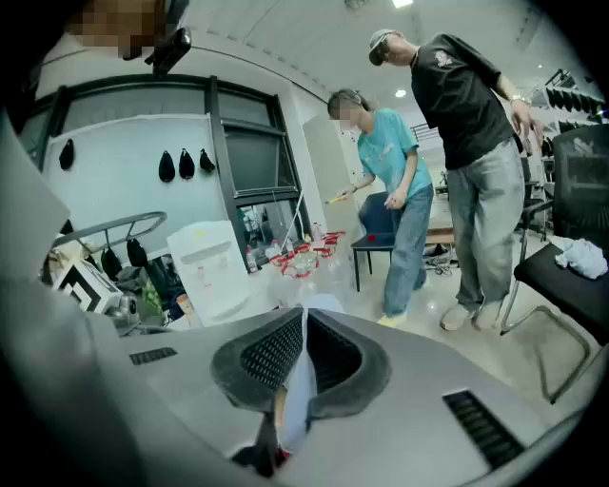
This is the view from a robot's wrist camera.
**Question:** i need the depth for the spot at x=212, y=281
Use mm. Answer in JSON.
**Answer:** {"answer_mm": 587}

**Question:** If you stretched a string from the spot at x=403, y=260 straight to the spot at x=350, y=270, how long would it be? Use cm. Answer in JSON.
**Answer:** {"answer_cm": 37.2}

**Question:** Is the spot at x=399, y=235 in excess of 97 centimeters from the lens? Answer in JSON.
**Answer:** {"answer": false}

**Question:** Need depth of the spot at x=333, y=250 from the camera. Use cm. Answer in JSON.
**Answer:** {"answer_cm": 95.1}

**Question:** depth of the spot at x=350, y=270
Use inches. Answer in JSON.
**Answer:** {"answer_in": 37.7}

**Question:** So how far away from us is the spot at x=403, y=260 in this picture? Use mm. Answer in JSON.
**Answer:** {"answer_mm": 664}

